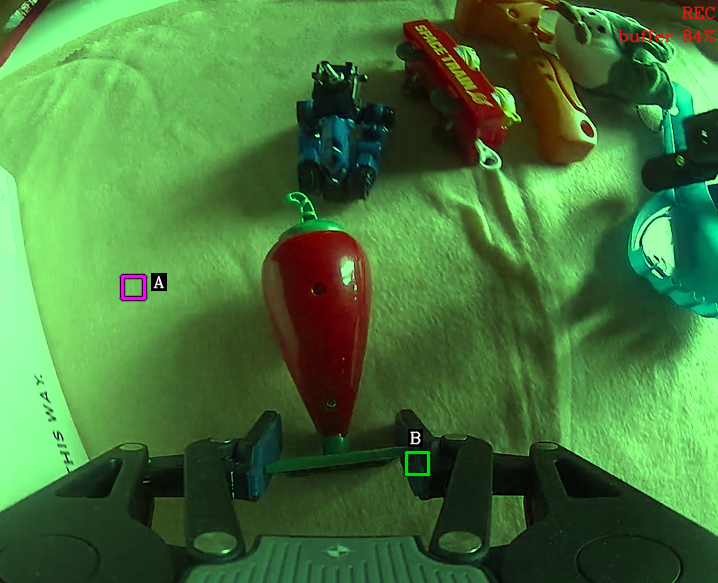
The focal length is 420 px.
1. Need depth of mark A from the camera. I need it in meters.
Looks like 0.189 m.
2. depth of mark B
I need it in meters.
It's 0.111 m away.
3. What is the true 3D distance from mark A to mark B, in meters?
Roughly 0.161 m in a straight line.
